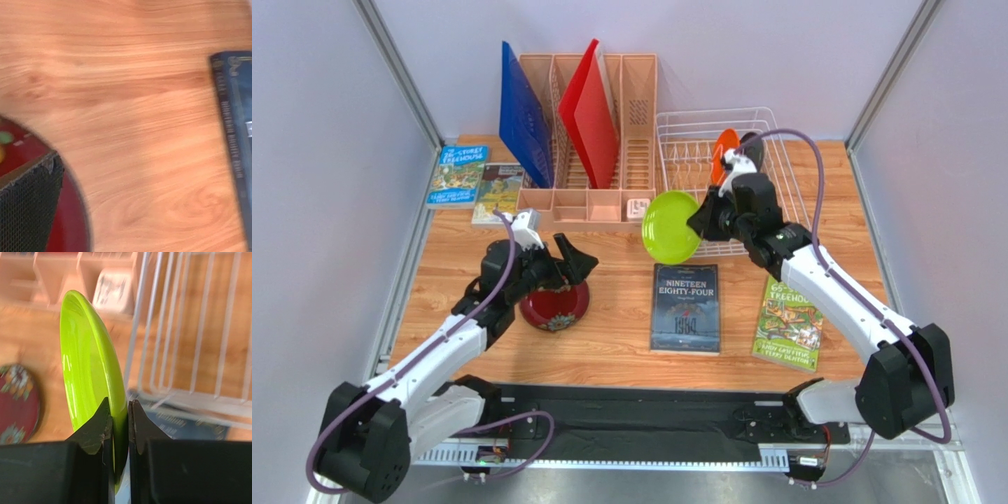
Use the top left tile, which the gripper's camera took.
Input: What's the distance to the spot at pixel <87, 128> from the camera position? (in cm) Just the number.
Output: 28.5
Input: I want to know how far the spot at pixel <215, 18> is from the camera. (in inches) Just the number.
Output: 14.2
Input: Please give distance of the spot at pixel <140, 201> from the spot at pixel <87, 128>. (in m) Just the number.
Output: 0.065
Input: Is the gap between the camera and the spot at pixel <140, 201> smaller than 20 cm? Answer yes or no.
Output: No.
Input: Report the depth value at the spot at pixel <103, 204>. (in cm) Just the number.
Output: 28.2
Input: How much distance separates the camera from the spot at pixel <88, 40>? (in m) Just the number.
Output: 0.296
